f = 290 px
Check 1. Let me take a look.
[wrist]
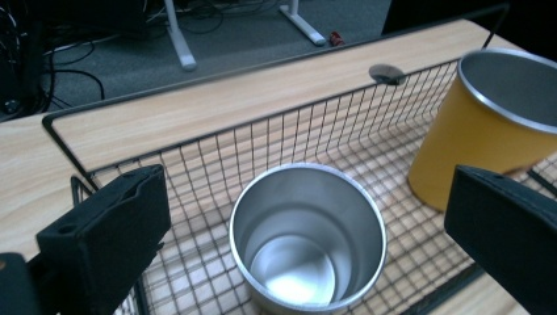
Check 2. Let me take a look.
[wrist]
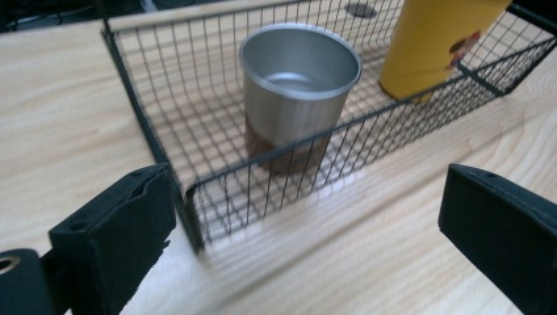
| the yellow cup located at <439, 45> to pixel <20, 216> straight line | 13 inches |
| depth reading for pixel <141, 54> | 12 inches |
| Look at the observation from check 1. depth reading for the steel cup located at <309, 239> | 9 inches |
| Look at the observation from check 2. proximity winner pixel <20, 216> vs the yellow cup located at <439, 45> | pixel <20, 216> |
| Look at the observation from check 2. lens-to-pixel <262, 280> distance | 7 inches |
